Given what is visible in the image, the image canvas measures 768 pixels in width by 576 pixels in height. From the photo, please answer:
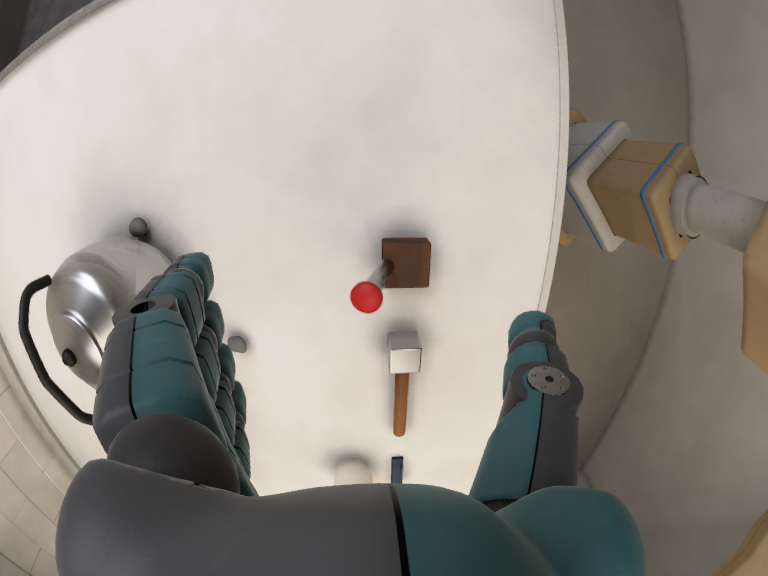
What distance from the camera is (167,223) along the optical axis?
1.212 ft

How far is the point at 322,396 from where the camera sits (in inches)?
19.69

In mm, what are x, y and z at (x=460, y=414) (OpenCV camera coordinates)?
(141, 234, 540)

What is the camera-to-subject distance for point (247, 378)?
1.568ft

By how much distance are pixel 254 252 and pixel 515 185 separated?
362 mm

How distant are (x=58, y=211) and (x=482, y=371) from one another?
80.8 centimetres

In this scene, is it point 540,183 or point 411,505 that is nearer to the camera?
point 411,505

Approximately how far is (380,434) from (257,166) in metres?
0.491

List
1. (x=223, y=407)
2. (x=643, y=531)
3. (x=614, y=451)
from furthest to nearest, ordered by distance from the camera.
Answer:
(x=614, y=451), (x=643, y=531), (x=223, y=407)

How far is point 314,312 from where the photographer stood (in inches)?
17.25

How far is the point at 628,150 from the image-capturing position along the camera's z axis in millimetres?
514

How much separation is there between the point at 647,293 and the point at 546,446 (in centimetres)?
221.7

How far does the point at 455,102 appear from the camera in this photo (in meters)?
0.339

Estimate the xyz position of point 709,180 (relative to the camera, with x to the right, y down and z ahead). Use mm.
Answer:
(1935, -639, 1075)

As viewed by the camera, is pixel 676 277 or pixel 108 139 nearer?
pixel 108 139

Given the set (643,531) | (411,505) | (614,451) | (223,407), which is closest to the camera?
(411,505)

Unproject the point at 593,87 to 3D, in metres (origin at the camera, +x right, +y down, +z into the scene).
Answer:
(1.013, -0.969, 1.072)

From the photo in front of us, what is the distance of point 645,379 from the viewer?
170.1 centimetres

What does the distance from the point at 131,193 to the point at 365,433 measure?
0.564 metres

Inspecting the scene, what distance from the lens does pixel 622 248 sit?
141.3 centimetres

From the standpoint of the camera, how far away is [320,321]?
17.49 inches

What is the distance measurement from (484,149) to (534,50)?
172 mm
